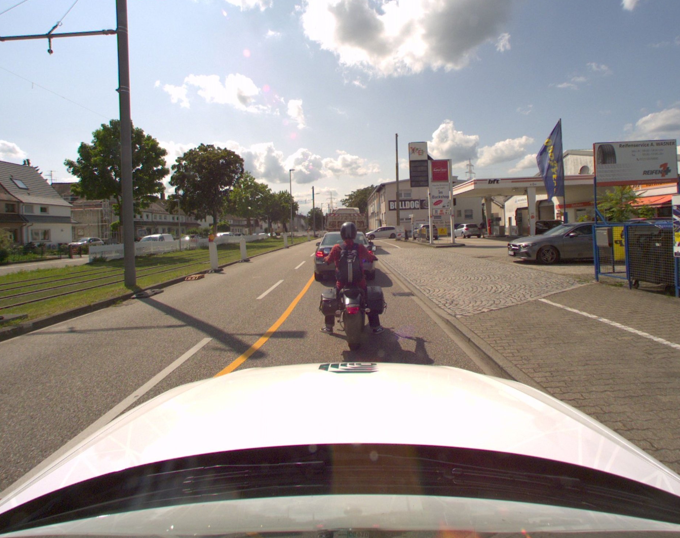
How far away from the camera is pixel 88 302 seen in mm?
8340

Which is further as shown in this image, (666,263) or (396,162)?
(396,162)

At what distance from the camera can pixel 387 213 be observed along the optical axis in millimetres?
49030

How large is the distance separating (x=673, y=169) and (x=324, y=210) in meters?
16.2

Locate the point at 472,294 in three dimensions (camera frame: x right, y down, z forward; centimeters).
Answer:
(285, 51, 768)

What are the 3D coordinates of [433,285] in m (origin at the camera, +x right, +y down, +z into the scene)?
(2.39, 0.38, 9.11)

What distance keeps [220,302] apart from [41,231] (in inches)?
1742

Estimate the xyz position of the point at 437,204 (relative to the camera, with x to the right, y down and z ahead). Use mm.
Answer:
(7038, -4656, 25230)

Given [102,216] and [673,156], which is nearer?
[673,156]

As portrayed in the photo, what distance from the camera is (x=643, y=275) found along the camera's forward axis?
274 inches

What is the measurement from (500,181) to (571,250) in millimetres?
17764

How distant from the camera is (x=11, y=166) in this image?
130ft

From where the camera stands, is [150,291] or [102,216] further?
[102,216]

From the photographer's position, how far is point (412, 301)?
25.1 feet

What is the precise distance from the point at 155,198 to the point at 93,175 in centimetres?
510

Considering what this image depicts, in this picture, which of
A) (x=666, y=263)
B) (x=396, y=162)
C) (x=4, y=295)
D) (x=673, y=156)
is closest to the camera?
(x=666, y=263)

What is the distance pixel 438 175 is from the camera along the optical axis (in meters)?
24.9

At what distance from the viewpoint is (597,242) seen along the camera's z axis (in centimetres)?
798

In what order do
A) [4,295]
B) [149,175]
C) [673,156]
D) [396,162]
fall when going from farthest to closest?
[396,162], [149,175], [4,295], [673,156]

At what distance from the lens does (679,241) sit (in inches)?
227

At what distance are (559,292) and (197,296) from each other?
8.14m

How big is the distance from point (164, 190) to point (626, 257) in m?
29.5

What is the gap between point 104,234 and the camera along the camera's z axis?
1926 inches
